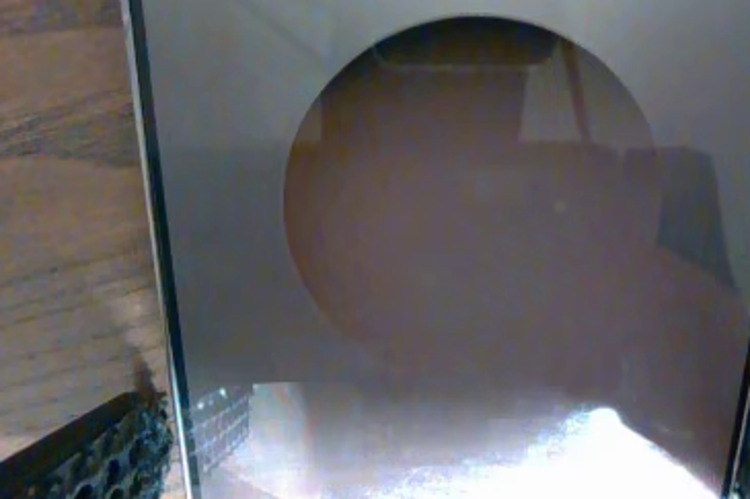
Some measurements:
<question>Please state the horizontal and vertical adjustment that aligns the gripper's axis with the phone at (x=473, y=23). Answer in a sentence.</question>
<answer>It's 0.3 centimeters right and 5.6 centimeters up in the gripper's frame.</answer>
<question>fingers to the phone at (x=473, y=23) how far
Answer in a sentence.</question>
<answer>The phone is 5.7 centimeters away.</answer>
